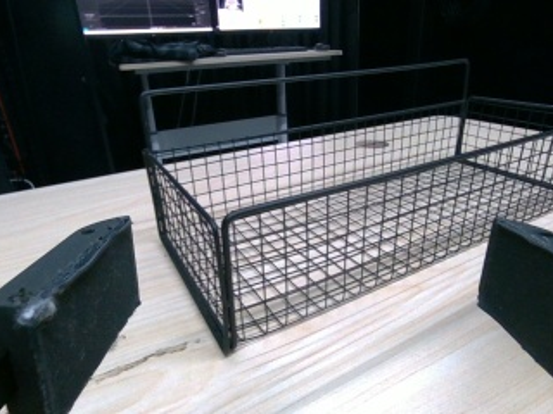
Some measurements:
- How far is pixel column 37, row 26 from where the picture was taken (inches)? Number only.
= 54.6
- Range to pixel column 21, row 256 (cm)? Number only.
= 30.2
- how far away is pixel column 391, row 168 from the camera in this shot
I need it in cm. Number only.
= 46.4
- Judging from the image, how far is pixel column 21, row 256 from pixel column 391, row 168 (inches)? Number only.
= 15.6
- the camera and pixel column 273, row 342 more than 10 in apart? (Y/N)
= N
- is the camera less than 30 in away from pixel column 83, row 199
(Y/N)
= Y
